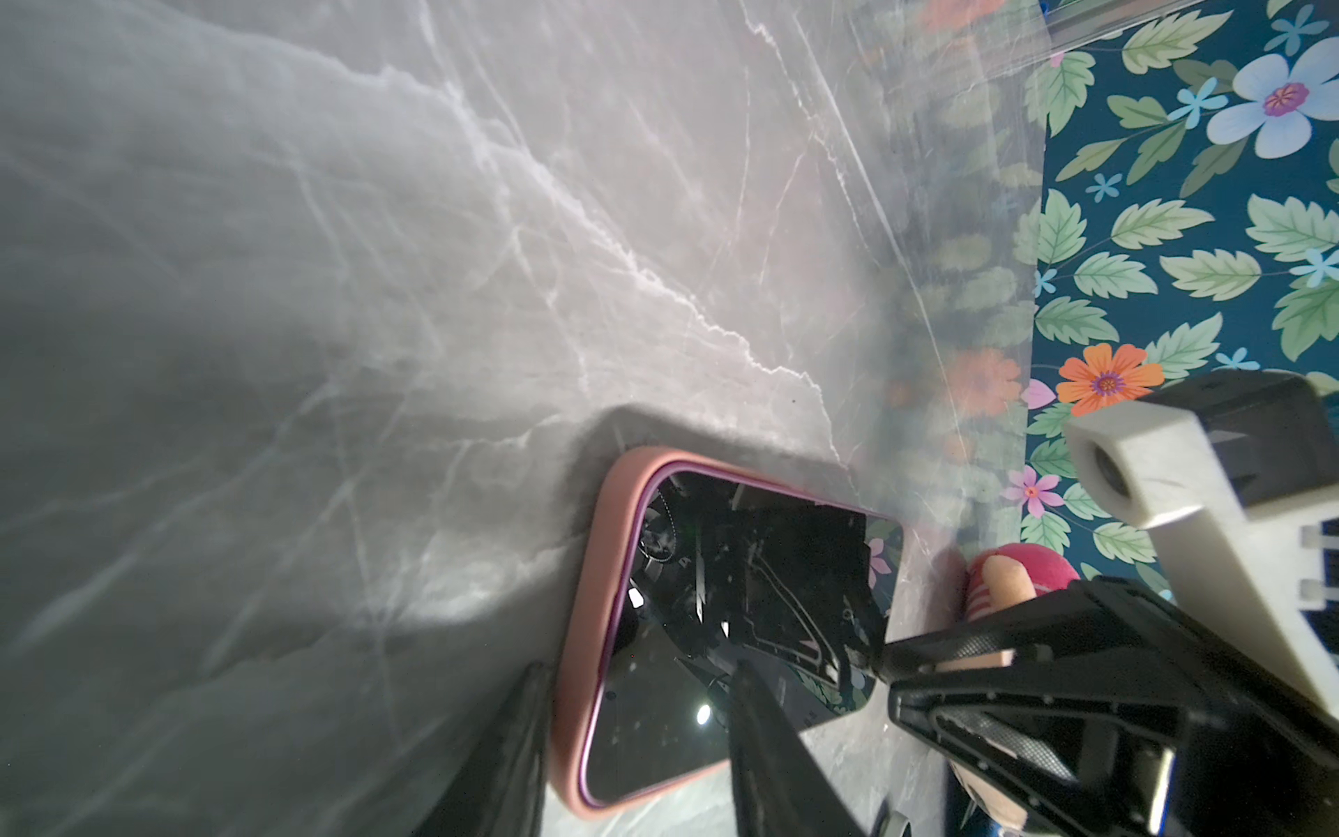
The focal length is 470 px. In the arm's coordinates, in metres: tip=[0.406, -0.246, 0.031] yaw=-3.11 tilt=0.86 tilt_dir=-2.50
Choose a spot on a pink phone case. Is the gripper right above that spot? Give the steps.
Pink phone case: at (644, 466)
Where the gripper would land: (620, 682)
Error right in the picture ~ 0.006 m
Error up in the picture ~ 0.042 m
Picture right, in the arm's axes = (cos(yaw), sin(yaw)) = (cos(-3.11), sin(-3.11)) = (-1.000, -0.032)
Picture up, in the arm's axes = (-sin(yaw), cos(yaw)) = (0.032, -1.000)
Move = error right * picture right + error up * picture up = 0.006 * (-1.000, -0.032) + 0.042 * (0.032, -1.000) = (-0.005, -0.042) m
Goal = tip + move = (0.406, -0.246) + (-0.005, -0.042) = (0.401, -0.288) m
Distance to move = sqrt((-0.005)**2 + (-0.042)**2) = 0.042 m
Lined up (within 0.02 m)? 0.042 >= 0.02, so no
